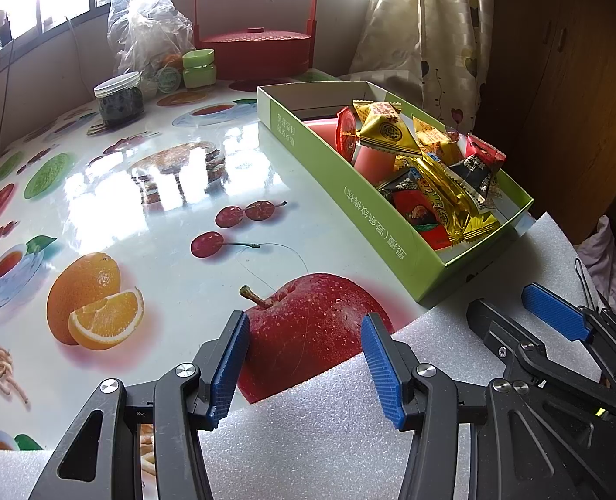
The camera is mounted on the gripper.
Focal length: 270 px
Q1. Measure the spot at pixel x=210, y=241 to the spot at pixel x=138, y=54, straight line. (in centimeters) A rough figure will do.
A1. 39 cm

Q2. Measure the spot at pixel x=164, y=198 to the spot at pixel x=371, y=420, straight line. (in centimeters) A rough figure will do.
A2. 19 cm

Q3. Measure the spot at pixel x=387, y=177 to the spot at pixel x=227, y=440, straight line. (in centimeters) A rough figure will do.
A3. 18 cm

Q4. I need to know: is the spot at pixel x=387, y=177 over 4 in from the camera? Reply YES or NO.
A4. YES

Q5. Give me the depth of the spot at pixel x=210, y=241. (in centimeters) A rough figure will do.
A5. 16 cm

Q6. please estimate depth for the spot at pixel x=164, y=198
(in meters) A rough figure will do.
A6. 0.18 m

